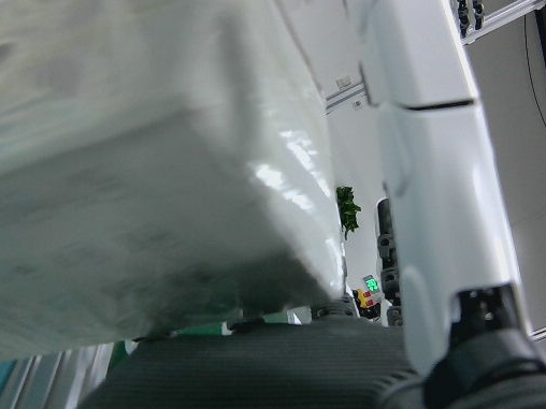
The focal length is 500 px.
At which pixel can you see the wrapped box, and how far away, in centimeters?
[117,166], 12.2 centimeters

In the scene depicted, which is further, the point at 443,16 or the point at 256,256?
the point at 256,256

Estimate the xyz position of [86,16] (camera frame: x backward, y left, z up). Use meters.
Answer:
(-0.151, 0.057, 0.057)

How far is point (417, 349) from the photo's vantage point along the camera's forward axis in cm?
8.3

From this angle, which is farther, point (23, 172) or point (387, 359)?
point (23, 172)

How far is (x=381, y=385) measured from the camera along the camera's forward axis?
3.34 inches

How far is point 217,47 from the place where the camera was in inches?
4.75

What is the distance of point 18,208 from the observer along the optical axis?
133mm

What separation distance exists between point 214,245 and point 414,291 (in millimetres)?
75

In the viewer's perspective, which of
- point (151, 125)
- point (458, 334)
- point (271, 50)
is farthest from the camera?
point (271, 50)

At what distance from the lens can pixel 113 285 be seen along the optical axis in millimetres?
163

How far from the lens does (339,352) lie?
96mm

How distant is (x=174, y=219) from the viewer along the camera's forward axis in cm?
13.6

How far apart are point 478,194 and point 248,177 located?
0.056 metres

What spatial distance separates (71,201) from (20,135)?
21 millimetres

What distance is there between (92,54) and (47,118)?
24 millimetres

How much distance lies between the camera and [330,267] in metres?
0.168

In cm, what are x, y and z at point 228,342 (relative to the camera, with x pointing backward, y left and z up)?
(-10.1, 0.9, -2.8)
